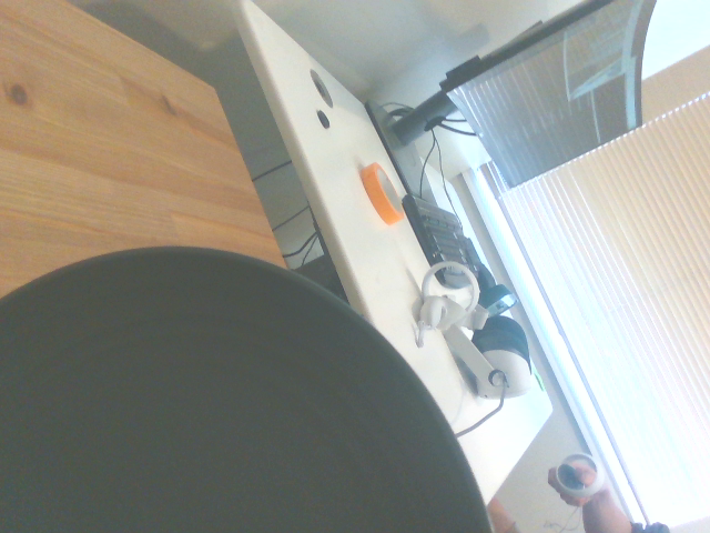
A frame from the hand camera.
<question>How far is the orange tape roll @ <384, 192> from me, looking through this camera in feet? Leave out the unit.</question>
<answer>3.6</answer>
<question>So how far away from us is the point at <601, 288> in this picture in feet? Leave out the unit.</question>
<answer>7.9</answer>
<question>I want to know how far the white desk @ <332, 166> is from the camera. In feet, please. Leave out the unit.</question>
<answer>3.2</answer>
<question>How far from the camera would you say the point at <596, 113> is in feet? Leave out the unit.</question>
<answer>5.6</answer>
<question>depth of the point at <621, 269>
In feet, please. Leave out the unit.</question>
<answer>7.8</answer>
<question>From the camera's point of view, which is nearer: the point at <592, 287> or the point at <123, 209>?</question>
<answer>point at <123, 209></answer>
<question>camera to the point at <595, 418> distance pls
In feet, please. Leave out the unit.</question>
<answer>7.8</answer>
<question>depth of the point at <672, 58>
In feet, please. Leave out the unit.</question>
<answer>7.6</answer>
